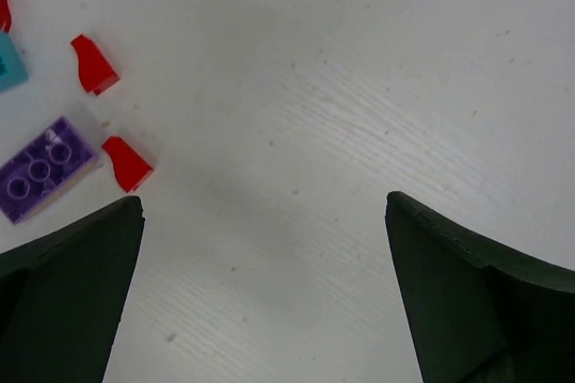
* **sideways offset of the purple brick seen at column 40, row 172 from fingertips:** 137 mm left
